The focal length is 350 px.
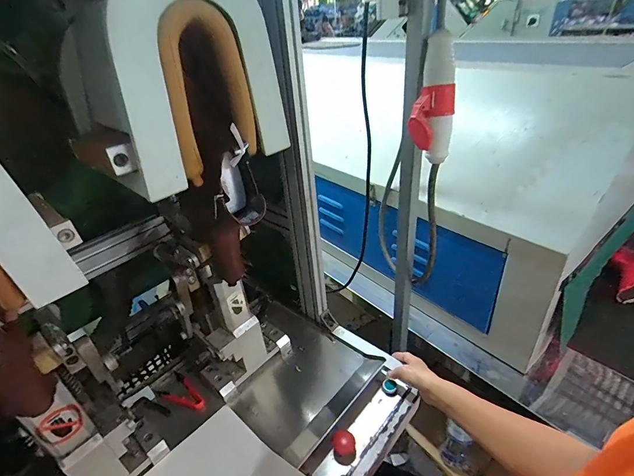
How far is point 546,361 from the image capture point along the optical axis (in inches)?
34.44

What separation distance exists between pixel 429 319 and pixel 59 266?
0.889 metres

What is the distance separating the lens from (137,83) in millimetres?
326

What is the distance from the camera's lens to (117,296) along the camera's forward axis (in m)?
0.865

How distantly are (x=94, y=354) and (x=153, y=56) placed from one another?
0.421 m

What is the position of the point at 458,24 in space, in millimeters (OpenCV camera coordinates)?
(885, -1337, 2200)

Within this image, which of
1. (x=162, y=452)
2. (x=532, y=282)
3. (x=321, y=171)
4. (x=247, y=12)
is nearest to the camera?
(x=247, y=12)

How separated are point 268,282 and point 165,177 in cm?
65.5

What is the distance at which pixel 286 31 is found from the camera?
516 mm

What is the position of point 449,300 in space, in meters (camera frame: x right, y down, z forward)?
(0.343, 0.161, 0.909)

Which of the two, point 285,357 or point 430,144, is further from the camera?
point 285,357

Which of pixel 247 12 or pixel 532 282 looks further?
pixel 532 282

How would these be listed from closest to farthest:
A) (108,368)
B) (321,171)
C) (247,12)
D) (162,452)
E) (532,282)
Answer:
(247,12)
(108,368)
(162,452)
(532,282)
(321,171)

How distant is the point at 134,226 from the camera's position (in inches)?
27.76

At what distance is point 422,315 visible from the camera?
1005 mm

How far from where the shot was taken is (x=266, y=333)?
2.626 feet

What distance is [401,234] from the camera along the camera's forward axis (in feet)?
2.656

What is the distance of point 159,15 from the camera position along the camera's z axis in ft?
1.051

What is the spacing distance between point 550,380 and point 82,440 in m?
0.967

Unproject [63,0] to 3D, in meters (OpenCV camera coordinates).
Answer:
(-0.288, -0.269, 0.399)

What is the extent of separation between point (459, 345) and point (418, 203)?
0.387 metres

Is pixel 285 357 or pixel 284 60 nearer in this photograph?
pixel 284 60

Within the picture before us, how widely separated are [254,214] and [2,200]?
0.239 meters
